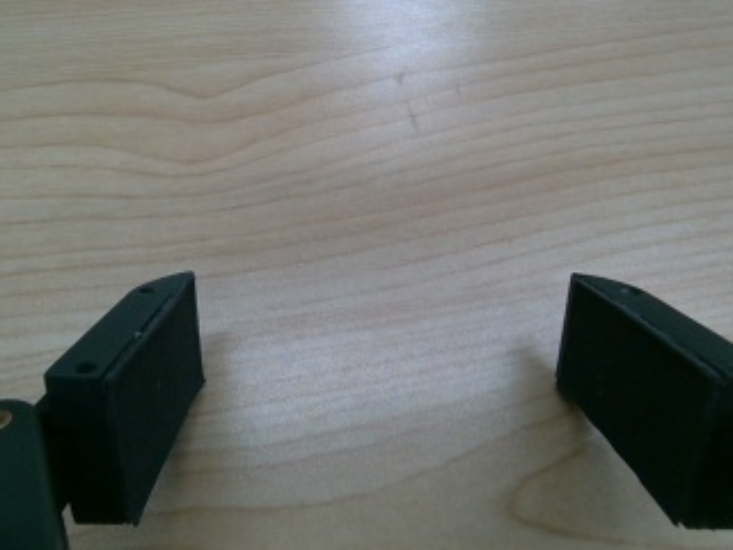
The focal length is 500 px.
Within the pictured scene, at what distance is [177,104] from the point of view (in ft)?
0.46

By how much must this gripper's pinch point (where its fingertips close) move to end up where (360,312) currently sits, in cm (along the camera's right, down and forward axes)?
(-0.5, 0.2, -0.3)

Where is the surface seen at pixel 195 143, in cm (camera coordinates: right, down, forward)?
(-4.7, -3.6, 13.2)

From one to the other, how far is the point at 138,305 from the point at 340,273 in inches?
1.97

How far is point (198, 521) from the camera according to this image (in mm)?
88

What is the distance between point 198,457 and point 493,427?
5.8cm

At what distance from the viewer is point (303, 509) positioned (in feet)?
0.30

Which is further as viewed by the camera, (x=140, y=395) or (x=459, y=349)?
(x=459, y=349)

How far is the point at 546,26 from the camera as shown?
164mm

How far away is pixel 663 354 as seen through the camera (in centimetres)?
6.9

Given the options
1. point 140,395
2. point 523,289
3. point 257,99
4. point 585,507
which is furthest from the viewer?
point 257,99

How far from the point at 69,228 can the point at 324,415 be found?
7.8 centimetres

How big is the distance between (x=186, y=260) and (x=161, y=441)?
52 mm

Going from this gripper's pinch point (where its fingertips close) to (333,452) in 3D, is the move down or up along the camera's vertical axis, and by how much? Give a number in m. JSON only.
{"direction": "down", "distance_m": 0.028}

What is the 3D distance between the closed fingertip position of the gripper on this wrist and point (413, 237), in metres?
0.02

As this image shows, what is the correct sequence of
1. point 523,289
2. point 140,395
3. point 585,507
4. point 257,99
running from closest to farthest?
1. point 140,395
2. point 585,507
3. point 523,289
4. point 257,99

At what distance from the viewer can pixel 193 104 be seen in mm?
139

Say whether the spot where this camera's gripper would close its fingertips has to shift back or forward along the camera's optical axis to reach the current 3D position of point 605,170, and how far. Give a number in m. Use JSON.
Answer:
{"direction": "forward", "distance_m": 0.022}

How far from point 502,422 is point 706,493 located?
38 millimetres

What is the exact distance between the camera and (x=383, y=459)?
95mm

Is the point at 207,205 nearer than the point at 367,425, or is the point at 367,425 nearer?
the point at 367,425

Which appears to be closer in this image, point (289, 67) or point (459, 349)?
point (459, 349)

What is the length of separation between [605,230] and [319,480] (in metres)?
0.09

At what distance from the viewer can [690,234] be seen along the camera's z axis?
126 millimetres

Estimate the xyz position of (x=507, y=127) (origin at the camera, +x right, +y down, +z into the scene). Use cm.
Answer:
(3.9, -4.1, 14.1)

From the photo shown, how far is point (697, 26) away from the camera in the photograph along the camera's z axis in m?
0.17

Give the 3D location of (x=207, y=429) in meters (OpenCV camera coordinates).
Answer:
(-0.031, 0.031, 0.096)
